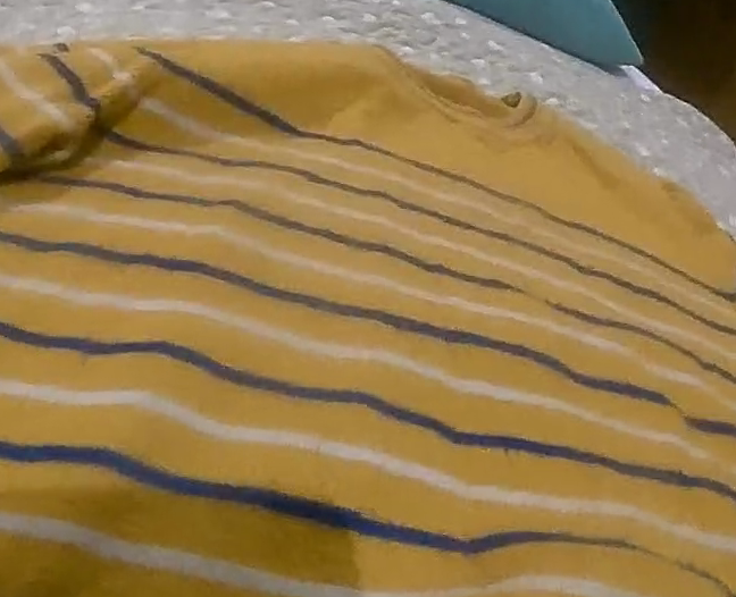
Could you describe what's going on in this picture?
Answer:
A mustard-yellow top with dark blue and whitish stripes is spread out over a pale surface with a small light pattern. Part of a teal object shows at the top right, next to a dark area in the corner.
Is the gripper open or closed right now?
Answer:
I can't tell, because no gripper is visible in the photo.
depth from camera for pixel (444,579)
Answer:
16.2 centimetres, roughly.
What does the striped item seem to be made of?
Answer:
It seems to be made of soft fabric.
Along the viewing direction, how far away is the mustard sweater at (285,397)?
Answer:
Depth: 19.3 centimetres.
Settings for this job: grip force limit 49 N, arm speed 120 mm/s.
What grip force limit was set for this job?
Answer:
The grip force limit is 49 N.
